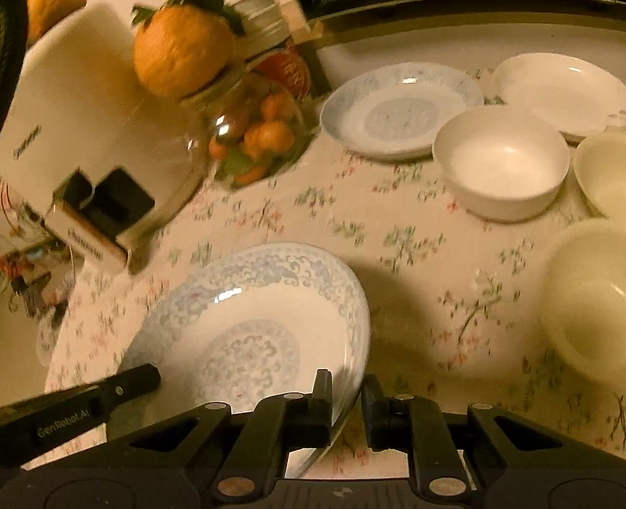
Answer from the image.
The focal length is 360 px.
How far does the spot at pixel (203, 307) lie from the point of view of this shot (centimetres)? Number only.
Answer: 20.8
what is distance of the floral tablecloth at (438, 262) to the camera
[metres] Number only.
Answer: 0.260
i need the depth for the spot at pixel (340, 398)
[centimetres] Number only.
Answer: 13.1
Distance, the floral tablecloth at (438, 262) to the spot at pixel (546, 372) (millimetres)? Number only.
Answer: 114
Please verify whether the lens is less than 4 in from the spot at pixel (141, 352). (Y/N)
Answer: N.
